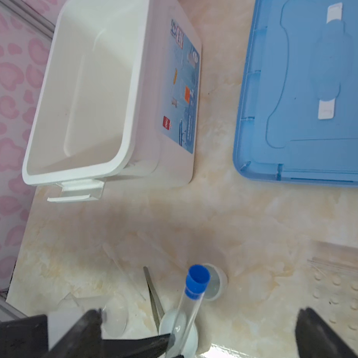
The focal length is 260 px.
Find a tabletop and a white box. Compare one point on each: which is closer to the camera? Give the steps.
Tabletop: at (269, 216), depth ≈ 35.5 cm
White box: at (101, 76), depth ≈ 52.5 cm
Comparison: 35.5 < 52.5
Answer: tabletop
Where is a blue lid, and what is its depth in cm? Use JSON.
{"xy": [346, 76], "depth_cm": 33.9}
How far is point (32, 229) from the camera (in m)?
0.67
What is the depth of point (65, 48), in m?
0.47
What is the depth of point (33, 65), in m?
0.78
